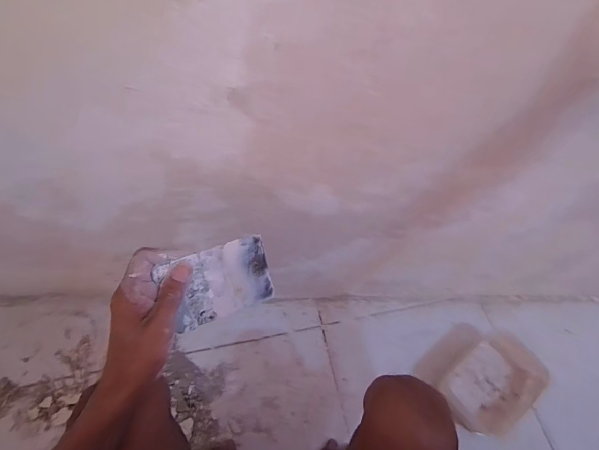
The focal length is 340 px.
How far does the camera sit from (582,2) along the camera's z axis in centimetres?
25.5

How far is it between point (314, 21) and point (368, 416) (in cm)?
38.7

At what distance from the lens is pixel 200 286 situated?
333 mm

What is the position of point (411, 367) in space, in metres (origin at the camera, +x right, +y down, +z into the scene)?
(0.253, 0.323, 0.764)

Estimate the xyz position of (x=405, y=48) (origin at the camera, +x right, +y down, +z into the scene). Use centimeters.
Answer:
(8.9, -14.8, 28.5)

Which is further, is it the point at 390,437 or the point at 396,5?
the point at 390,437

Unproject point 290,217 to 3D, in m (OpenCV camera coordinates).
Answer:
(-0.014, -0.012, 0.525)

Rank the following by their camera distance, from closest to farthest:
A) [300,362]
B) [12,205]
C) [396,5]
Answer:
[396,5], [12,205], [300,362]

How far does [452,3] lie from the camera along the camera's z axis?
253mm

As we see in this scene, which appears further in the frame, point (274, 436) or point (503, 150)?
point (274, 436)

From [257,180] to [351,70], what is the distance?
0.18 metres

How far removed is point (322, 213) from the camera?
19.99 inches

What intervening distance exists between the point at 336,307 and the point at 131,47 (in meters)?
0.69

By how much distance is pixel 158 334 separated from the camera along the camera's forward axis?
0.956 ft

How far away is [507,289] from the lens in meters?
0.82

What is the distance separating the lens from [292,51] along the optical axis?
284 mm

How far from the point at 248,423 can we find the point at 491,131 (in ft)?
2.31

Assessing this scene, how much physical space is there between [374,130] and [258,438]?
2.176ft

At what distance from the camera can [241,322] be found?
2.641 ft

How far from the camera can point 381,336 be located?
0.79 metres

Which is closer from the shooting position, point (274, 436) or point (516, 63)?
point (516, 63)

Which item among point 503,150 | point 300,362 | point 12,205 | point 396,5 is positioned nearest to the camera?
point 396,5

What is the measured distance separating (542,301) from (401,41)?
90.2 cm
